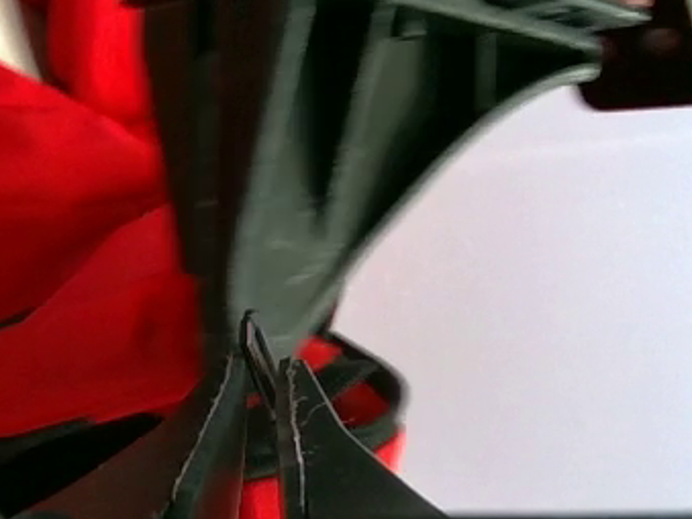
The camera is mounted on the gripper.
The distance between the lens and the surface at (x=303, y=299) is 15.9 cm.
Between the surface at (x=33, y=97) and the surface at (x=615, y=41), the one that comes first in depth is the surface at (x=615, y=41).
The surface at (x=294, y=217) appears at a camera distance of 15.5 cm.
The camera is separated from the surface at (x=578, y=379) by 76.7 cm.
